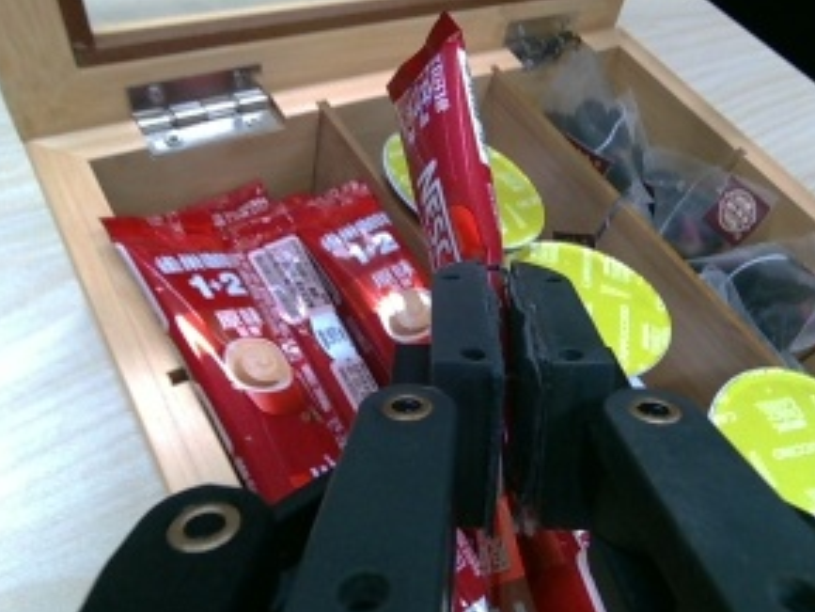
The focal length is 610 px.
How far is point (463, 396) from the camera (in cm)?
7.7
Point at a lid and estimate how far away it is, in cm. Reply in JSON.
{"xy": [119, 38], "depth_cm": 15.7}
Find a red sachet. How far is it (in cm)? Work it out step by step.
Location: (243, 356)
Opposite edges: (185, 363), (267, 318)
Size in the image = √((267 - 185)² + (363 - 318)²) = 94 px
Real size ≈ 2.0 cm
Depth = focal length · real size / size in the image = 610 · 2.0 / 94 = 13.0 cm
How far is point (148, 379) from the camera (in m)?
0.126
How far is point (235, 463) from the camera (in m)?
0.121
